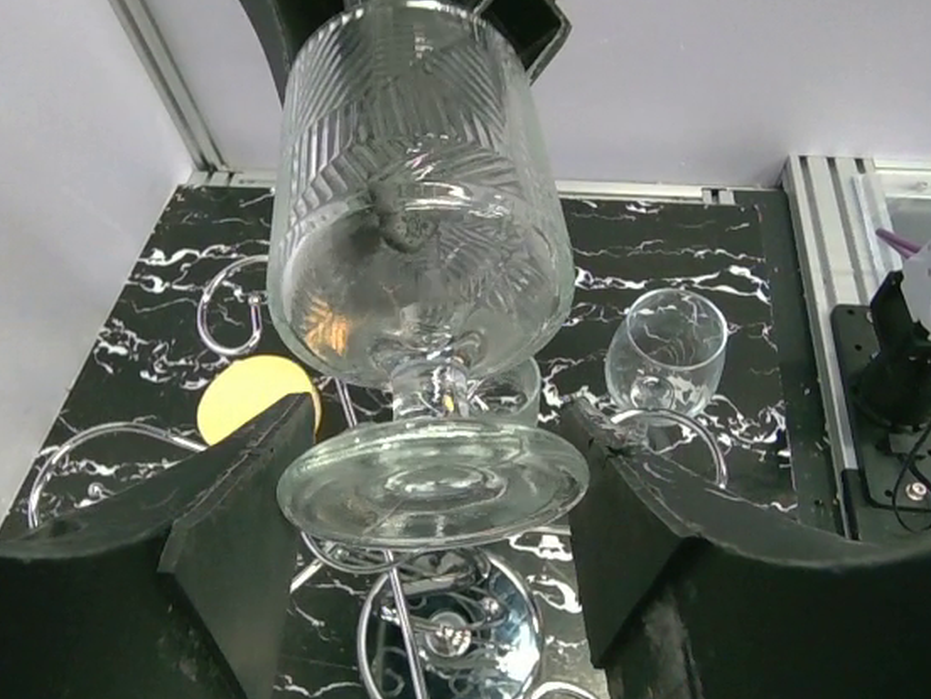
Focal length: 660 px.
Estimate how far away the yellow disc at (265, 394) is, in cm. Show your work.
Actual span ~ 11.0 cm
Edge pixels: (198, 405), (314, 387)
Span in pixels = sqrt((314 - 198)**2 + (405 - 387)**2) = 117 px
Distance from the camera = focal length * actual span / span in pixels = 660 * 11.0 / 117 = 62.1 cm
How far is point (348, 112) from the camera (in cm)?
13.2
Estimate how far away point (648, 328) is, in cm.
44.6
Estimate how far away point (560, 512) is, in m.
0.084
